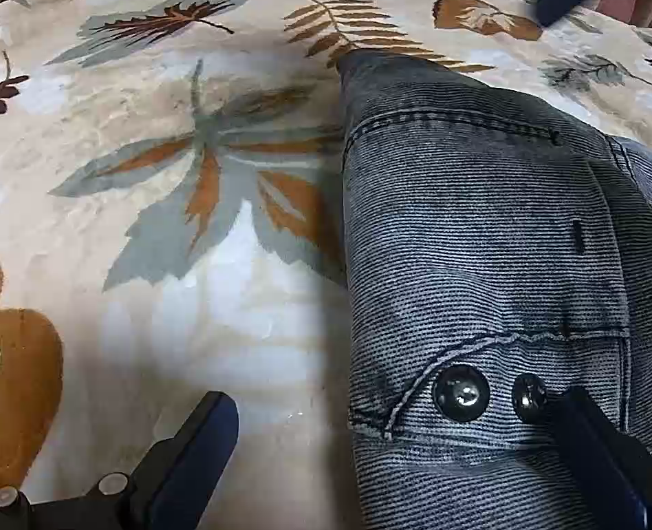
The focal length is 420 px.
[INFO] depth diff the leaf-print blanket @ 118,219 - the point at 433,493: 76 millimeters.
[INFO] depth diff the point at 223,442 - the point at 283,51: -150 millimeters.
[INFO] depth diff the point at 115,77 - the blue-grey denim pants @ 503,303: 118 millimeters.
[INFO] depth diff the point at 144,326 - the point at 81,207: -28 millimeters.
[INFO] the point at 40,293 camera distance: 136 millimeters.
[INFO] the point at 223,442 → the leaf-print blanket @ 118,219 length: 106 millimeters.
